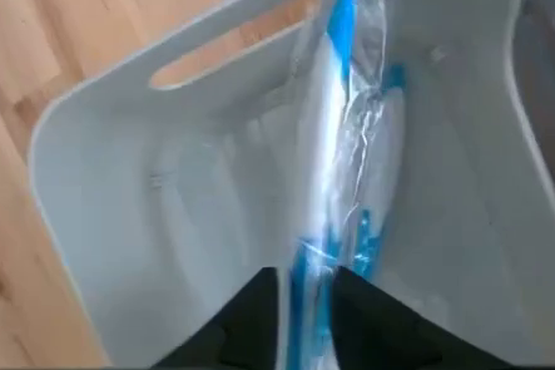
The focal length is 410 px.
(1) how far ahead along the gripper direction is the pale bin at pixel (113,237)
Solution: roughly 3.4 cm
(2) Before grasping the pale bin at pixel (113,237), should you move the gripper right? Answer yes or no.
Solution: no
